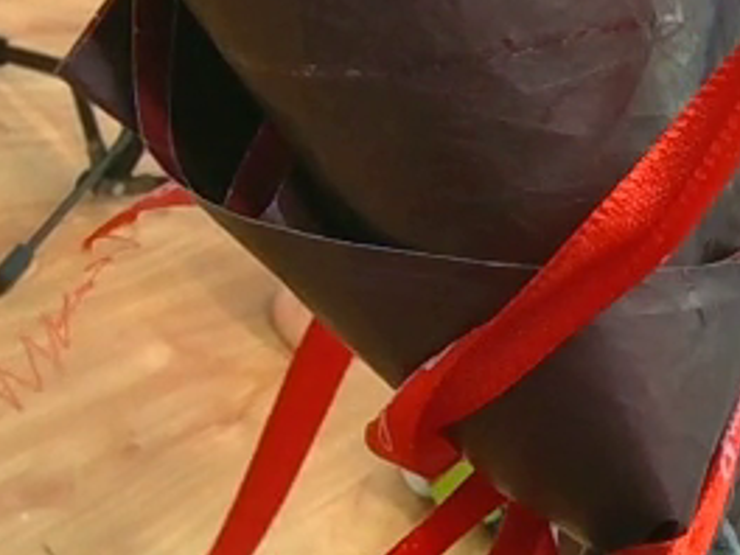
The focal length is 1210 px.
Pixel (690, 200) — depth?
Answer:
~9.1 centimeters
Find the distance between pixel (690, 200) and pixel (51, 539).
Answer:
~42.6 centimeters
does pixel (699, 88) sit closer to the lens than pixel (253, 360) does
Answer:
yep
checking depth order, pixel (51, 539) or pixel (337, 483) nearer the camera?
Answer:
pixel (51, 539)
Less than 5 centimeters between the lens and pixel (623, 340)?
Answer:
nope
I want to know how far pixel (267, 189) is from the camera.
Answer:
~9.7 centimeters
